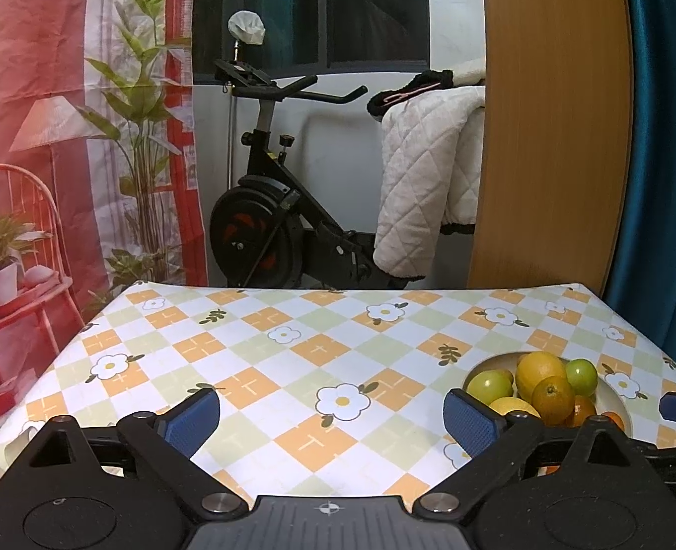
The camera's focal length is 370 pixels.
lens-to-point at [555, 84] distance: 55 centimetres
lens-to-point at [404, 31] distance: 124 centimetres
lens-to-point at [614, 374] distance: 38 centimetres
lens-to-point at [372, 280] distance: 125 centimetres
